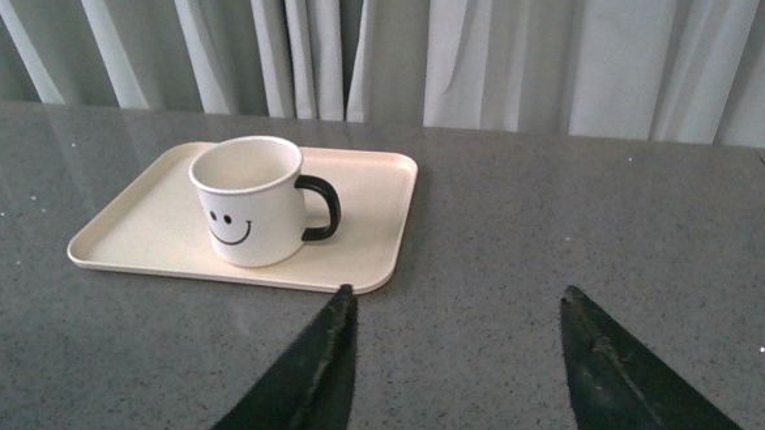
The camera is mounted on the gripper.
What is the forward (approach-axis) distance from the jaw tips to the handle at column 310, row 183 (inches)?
12.1 inches
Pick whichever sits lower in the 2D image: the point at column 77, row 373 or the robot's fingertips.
the point at column 77, row 373
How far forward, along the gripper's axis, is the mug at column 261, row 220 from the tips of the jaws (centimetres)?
28.2 centimetres
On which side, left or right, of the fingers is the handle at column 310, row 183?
left
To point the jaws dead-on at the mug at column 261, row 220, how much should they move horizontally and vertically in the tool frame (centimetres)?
left by 13.8 centimetres / down by 17.3 centimetres
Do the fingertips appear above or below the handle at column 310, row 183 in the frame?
below
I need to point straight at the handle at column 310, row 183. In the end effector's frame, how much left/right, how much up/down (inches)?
left by 3.9 inches / down by 6.0 inches
